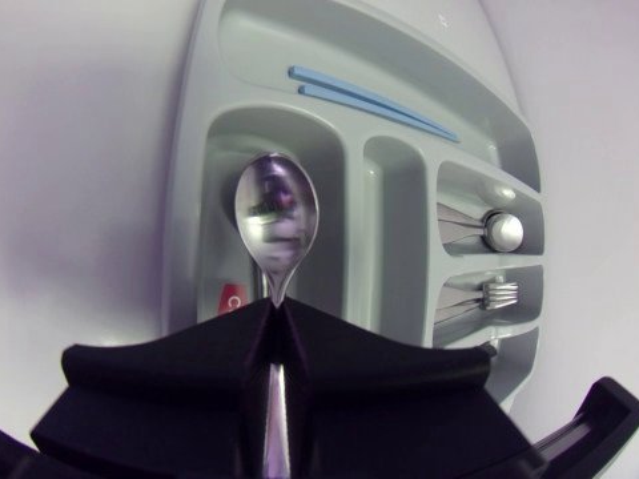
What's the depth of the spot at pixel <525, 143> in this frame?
It's 0.280 m away.
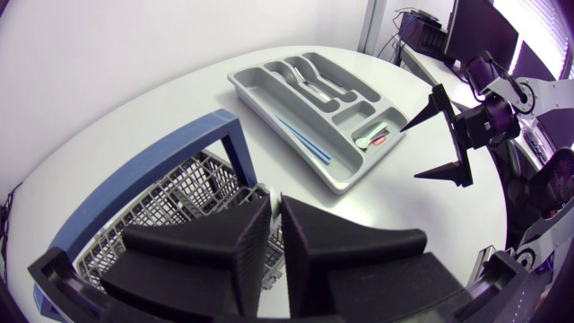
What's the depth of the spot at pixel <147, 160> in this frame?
It's 0.086 m away.
